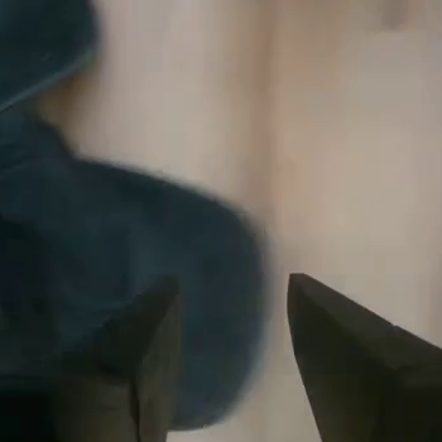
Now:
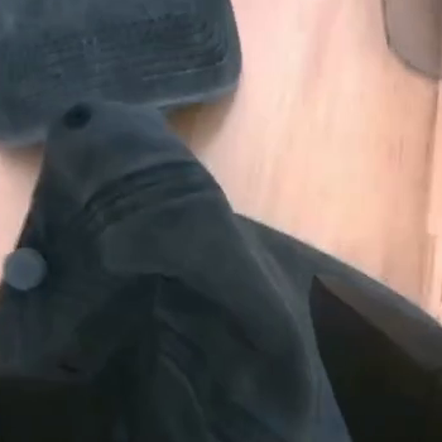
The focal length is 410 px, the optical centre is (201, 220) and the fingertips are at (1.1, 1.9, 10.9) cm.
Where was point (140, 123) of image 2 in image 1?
[8, 129]
